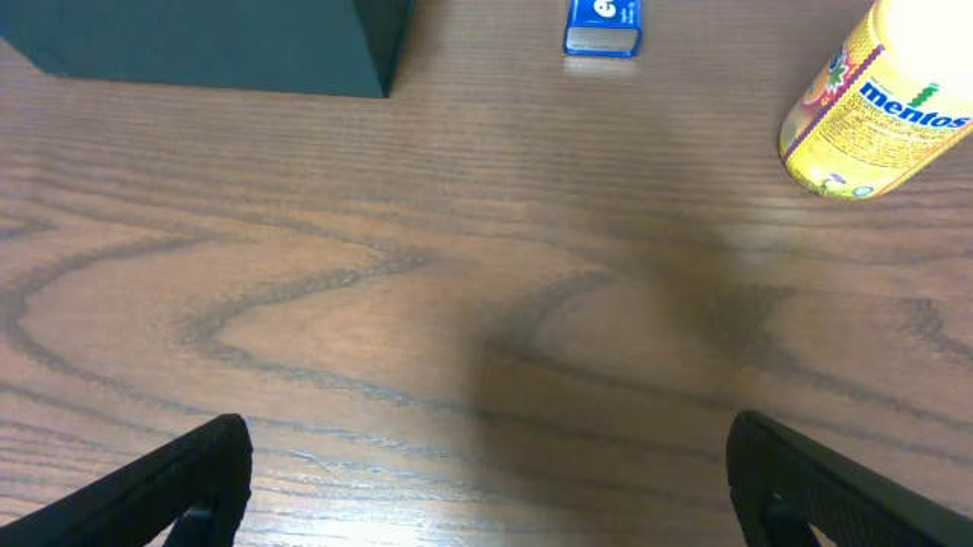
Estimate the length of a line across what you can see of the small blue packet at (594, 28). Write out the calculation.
Real size ≈ 3.7 cm
Endpoints: (566, 28), (640, 28)
Apparent size = 640 − 566 = 74 px
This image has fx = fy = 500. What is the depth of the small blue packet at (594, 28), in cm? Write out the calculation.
Distance from the camera = focal length × real size / apparent size = 500 × 3.7 / 74 = 25.0 cm
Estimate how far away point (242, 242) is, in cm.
23.3
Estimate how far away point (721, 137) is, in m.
0.243
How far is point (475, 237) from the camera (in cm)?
22.8
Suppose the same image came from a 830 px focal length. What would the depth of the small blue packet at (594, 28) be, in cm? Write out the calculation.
Distance from the camera = focal length × real size / apparent size = 830 × 3.7 / 74 = 41.5 cm
